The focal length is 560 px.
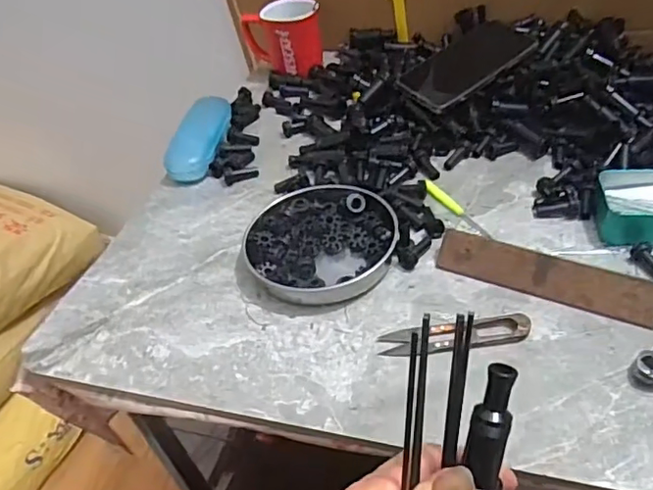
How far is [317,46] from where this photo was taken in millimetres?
812

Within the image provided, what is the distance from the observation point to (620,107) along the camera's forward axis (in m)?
0.621

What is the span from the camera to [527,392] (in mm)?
400

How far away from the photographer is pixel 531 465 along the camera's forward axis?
0.357m

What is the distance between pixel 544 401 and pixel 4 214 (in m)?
1.232

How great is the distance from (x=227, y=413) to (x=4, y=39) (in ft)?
5.121

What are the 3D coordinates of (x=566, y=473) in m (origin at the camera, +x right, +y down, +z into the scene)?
(0.157, 0.150, 0.353)

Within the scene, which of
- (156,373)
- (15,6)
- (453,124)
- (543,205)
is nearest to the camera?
(156,373)

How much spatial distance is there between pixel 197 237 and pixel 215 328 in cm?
13.3

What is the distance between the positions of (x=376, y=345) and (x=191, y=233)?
24.8 cm

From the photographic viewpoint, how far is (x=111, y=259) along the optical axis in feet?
1.891

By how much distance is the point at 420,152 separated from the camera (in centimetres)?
62.8

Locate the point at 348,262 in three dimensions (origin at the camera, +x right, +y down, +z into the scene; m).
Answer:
(0.022, 0.017, 0.540)

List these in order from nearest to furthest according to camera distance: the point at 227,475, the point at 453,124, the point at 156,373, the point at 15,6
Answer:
the point at 156,373 < the point at 453,124 < the point at 227,475 < the point at 15,6

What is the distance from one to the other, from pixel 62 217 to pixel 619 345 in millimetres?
1209

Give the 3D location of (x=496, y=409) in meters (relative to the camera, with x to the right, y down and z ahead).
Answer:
(0.077, 0.074, 0.246)

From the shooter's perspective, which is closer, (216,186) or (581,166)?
(581,166)

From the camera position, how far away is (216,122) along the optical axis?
27.79 inches

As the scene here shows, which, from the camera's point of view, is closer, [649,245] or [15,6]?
[649,245]

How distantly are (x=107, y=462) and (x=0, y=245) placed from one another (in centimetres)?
51.5

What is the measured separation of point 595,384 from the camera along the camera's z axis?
39.8 centimetres

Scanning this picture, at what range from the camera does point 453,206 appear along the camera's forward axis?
564mm
